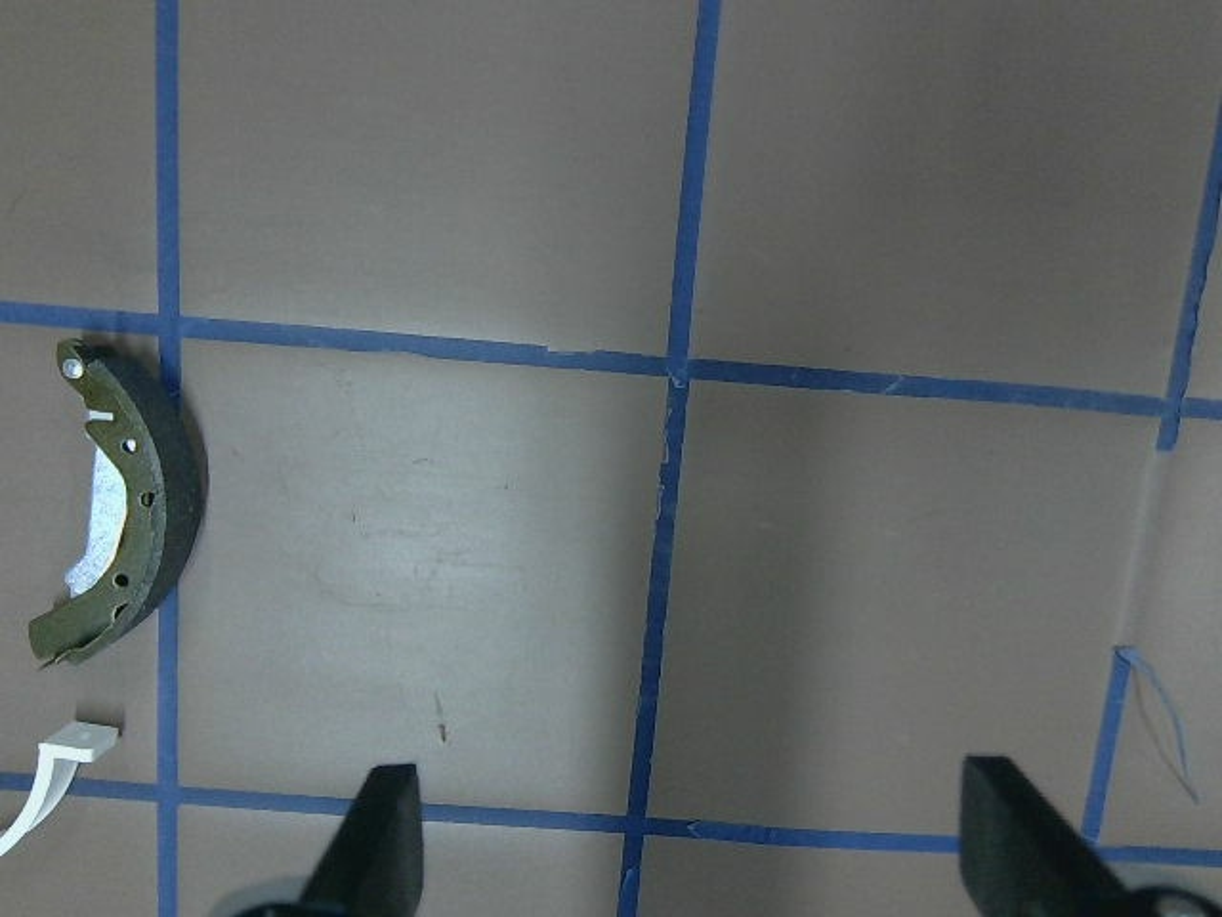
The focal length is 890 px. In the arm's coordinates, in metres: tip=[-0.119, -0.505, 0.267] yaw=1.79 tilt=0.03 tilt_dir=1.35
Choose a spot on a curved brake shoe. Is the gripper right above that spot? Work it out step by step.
Curved brake shoe: pixel (134, 425)
Spot straight below the gripper: (630, 509)
Offset right in the picture ~ -0.219 m
Offset up in the picture ~ 0.050 m
Picture right, in the arm's axes = (cos(yaw), sin(yaw)) = (cos(1.79), sin(1.79)) = (-0.217, 0.976)
Picture up, in the arm's axes = (-sin(yaw), cos(yaw)) = (-0.976, -0.217)
Move = offset right * picture right + offset up * picture up = -0.219 * (-0.217, 0.976) + 0.050 * (-0.976, -0.217) = (-0.001, -0.225) m
New position = tip + move = (-0.119, -0.505) + (-0.001, -0.225) = (-0.120, -0.730) m
Length of the move = sqrt((-0.001)**2 + (-0.225)**2) = 0.225 m
Lined up (within 0.02 m)? 0.225 >= 0.02, so no
